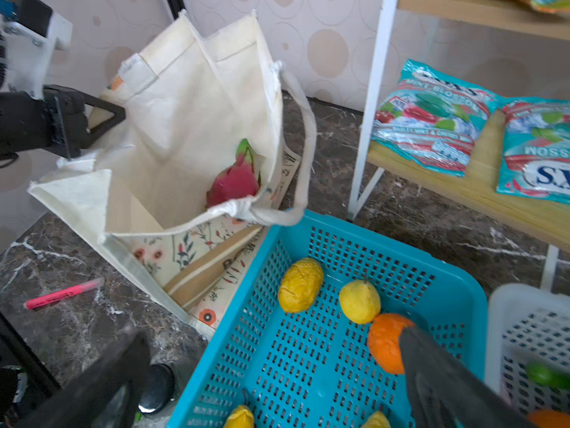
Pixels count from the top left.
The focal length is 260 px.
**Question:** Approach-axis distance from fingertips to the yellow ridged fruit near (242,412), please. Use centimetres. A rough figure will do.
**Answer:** approximately 11 centimetres

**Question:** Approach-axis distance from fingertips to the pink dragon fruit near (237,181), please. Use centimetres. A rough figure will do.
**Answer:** approximately 34 centimetres

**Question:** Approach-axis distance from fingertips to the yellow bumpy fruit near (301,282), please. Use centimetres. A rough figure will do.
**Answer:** approximately 22 centimetres

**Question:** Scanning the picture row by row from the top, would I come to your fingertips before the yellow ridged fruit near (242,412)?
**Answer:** yes

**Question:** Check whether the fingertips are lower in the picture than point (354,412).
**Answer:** no

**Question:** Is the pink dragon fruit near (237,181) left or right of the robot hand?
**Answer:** left

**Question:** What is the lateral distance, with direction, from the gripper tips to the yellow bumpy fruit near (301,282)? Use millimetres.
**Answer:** 42 millimetres right

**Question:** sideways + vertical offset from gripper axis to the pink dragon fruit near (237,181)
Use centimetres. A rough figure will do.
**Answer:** 6 centimetres left; 9 centimetres down

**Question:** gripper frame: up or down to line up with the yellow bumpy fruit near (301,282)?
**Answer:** down

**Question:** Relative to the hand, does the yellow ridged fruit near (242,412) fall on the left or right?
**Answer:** left

